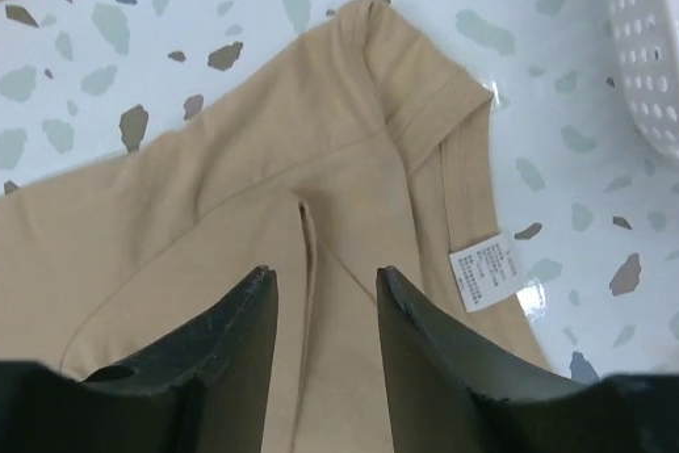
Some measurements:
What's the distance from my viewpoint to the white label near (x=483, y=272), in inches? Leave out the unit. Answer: 10.1
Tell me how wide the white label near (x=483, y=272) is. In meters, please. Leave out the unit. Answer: 0.033
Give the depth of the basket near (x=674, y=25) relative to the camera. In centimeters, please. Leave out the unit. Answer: 15.9
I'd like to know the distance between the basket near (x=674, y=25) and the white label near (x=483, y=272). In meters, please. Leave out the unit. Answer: 0.135
